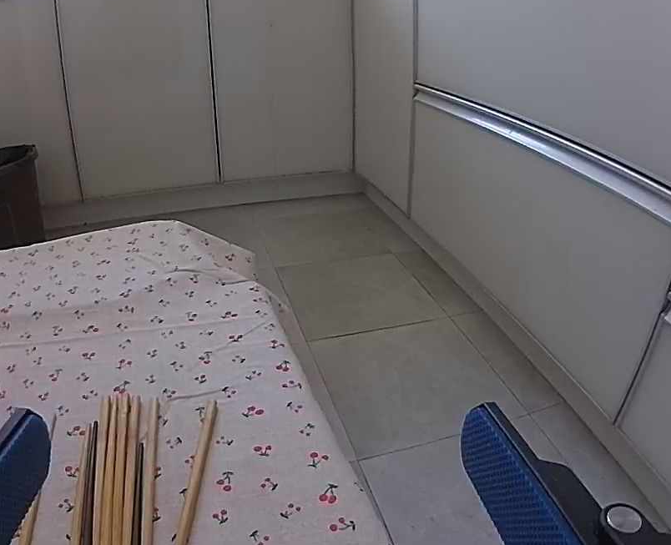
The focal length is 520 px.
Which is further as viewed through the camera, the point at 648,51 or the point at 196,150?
the point at 196,150

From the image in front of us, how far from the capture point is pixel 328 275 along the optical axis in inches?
45.89

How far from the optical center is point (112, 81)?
3.963ft

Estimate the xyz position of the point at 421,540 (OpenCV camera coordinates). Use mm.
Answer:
(118, 334, 581)

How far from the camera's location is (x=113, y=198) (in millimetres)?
1365

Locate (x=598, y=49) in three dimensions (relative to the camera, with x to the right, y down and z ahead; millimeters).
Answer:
(351, -281, 560)

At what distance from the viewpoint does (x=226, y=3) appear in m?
1.212

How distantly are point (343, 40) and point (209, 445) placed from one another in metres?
1.259

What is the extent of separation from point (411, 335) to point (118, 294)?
57.8 centimetres

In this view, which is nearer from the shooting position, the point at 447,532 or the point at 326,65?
the point at 447,532

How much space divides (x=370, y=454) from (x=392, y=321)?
0.347 metres

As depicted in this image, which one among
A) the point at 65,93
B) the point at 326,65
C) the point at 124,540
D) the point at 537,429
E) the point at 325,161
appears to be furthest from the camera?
the point at 325,161

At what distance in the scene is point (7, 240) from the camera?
1051 mm

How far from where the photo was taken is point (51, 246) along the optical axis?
67.0cm

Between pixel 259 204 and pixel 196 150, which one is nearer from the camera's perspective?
pixel 196 150

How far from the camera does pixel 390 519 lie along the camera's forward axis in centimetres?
61.1

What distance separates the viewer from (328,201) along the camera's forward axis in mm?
1563

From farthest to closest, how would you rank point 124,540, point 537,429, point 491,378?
point 491,378 → point 537,429 → point 124,540

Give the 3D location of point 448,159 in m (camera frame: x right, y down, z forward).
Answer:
(0.232, -0.225, 1.009)

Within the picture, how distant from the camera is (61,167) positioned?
4.158 feet

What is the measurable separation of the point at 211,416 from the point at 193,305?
0.186 metres

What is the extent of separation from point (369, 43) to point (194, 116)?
1.691ft

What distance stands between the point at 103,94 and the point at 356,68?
0.707m
